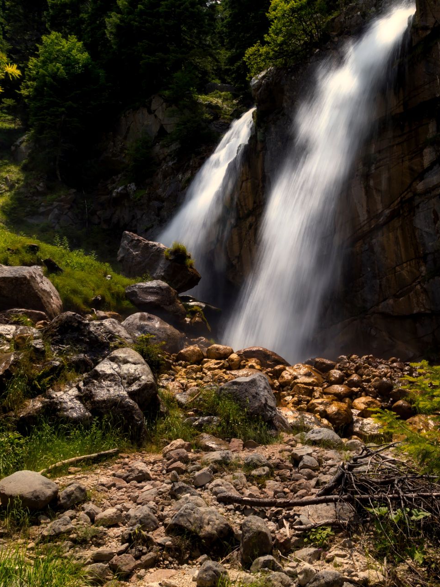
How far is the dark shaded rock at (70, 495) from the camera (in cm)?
377.1
